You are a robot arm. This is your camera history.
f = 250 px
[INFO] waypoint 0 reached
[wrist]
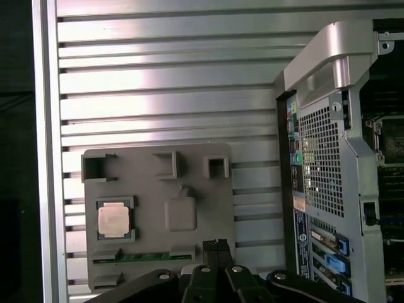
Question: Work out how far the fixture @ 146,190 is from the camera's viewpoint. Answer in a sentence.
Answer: The image puts the fixture @ 146,190 at a depth of 37.0 cm.

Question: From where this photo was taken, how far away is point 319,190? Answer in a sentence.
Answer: Measured from the camera, point 319,190 is 28.3 cm away.

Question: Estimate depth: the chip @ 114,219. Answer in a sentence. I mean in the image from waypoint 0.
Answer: The camera is separated from the chip @ 114,219 by 35.2 cm.

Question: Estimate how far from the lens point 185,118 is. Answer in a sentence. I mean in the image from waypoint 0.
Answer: In camera coordinates, point 185,118 has a depth of 38.1 cm.

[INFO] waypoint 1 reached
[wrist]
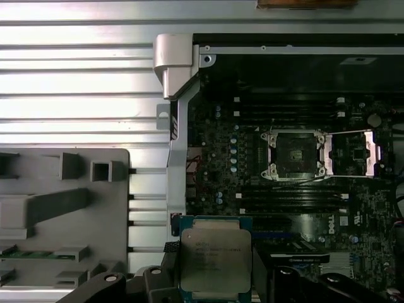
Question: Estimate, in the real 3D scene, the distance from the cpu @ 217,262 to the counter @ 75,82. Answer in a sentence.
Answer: Measured point to point, the cpu @ 217,262 and the counter @ 75,82 are 36.9 cm apart.

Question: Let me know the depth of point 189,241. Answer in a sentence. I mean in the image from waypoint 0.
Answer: Measured from the camera, point 189,241 is 36.8 cm away.

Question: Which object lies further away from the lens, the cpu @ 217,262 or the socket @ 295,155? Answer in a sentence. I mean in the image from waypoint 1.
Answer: Between the socket @ 295,155 and the cpu @ 217,262, the one that lies farther from the camera is the socket.

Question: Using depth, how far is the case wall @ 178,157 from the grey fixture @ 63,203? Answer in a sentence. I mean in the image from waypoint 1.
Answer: Going straight from the case wall @ 178,157 to the grey fixture @ 63,203 covers 19.0 cm.

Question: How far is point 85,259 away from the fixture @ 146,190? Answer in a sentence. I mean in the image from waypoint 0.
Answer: The straight-line distance between point 85,259 and the fixture @ 146,190 is 13.8 cm.

